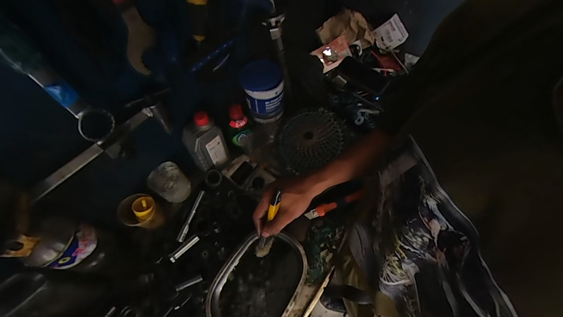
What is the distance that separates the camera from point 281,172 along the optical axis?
637mm

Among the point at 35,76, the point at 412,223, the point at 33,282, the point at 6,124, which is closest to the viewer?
the point at 412,223

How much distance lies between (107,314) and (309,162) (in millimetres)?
528

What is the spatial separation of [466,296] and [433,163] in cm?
11.4

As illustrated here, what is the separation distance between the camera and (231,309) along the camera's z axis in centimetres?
47.8

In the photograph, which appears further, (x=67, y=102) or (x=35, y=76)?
(x=67, y=102)

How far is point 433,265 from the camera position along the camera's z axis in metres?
0.255

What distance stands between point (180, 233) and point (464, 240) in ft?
1.704

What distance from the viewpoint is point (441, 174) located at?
217mm

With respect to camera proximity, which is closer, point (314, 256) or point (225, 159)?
point (314, 256)

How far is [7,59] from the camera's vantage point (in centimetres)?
26.3

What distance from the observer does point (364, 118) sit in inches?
25.18

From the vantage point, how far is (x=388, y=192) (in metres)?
0.321

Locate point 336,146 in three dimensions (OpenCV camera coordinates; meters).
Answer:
(0.142, -0.031, 0.623)

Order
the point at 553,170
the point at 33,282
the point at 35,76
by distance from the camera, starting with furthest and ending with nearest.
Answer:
the point at 33,282 → the point at 35,76 → the point at 553,170

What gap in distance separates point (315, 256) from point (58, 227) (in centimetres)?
44.7

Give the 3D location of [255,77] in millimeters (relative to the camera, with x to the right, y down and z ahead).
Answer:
(-63, -201, 599)

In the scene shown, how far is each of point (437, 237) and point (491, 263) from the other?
0.060 metres

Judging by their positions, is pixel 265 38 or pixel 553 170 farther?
pixel 265 38

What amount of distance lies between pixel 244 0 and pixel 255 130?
28.6 cm

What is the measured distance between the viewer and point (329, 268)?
1.667 feet

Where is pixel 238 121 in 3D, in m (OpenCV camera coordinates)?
(-0.104, -0.089, 0.584)

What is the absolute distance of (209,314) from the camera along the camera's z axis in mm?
457
